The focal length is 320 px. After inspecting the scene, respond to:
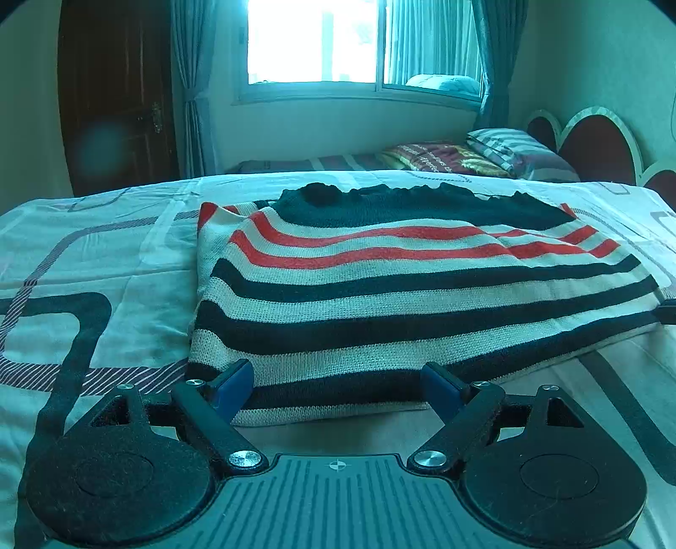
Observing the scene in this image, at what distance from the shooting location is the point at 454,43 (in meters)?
2.230

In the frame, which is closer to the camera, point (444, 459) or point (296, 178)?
point (444, 459)

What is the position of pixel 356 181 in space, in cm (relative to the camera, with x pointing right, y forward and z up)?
(3.0, 41.2, 15.3)

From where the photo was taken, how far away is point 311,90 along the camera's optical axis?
60.20 inches

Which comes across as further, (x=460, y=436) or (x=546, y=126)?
(x=546, y=126)

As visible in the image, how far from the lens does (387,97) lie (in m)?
1.628

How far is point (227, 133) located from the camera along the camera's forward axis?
5.017 ft

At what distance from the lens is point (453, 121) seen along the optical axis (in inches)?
69.74

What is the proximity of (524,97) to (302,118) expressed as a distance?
158.1cm

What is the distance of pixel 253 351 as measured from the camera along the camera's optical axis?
0.160 meters

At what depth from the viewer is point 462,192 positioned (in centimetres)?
37.4

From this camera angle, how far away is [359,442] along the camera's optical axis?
0.138 metres

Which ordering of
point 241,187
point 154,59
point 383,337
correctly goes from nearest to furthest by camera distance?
point 383,337
point 241,187
point 154,59

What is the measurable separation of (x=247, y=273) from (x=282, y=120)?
5.545ft

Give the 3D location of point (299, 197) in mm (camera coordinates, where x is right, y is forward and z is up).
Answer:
(-37, 317, 101)

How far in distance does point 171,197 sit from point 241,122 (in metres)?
1.456

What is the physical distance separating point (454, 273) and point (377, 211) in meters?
0.129

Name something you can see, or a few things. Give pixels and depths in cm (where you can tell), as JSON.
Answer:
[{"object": "window", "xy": [317, 42]}, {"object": "dark door", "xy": [118, 106], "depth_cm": 122.8}, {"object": "red headboard", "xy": [600, 148]}, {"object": "bed sheet", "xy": [85, 254], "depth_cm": 24.8}, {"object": "knitted sweater", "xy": [380, 296], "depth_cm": 19.3}]
